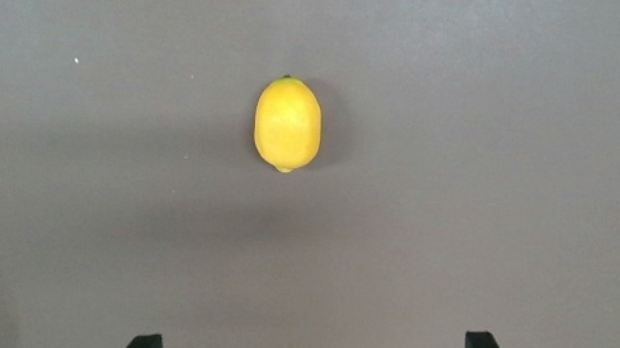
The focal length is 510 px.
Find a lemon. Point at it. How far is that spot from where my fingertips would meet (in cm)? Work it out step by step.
Where the fingertips would meet: at (314, 342), depth: about 16.4 cm
Lemon: at (287, 121), depth: about 45.9 cm
Ahead = object depth - fingertip depth = 45.9 - 16.4 = 29.5 cm
Right of the fingertips: about -4.4 cm
Down from the fingertips: about -9.1 cm
Distance = sqrt(ahead^2 + right^2 + down^2) = sqrt(29.5^2 + (-4.4)^2 + (-9.1)^2) = 31.2 cm
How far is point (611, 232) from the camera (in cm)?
53.4
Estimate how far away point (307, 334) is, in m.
0.56
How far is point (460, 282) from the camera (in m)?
0.55
